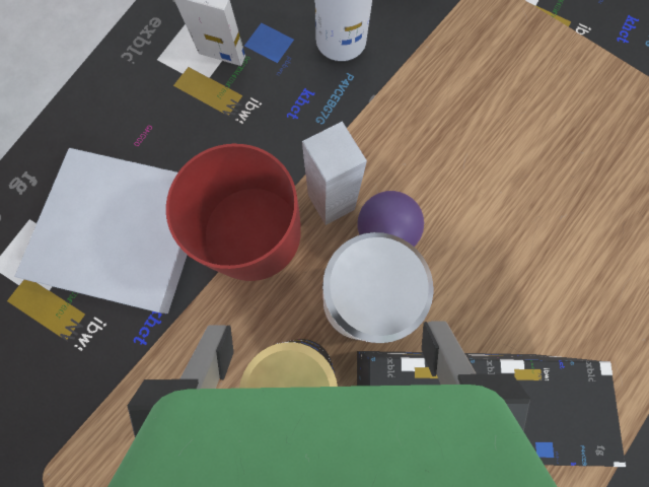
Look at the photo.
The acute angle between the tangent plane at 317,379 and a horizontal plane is 0°.
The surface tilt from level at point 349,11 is 90°.
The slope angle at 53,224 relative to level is 0°.
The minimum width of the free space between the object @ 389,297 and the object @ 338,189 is 4.4 cm.
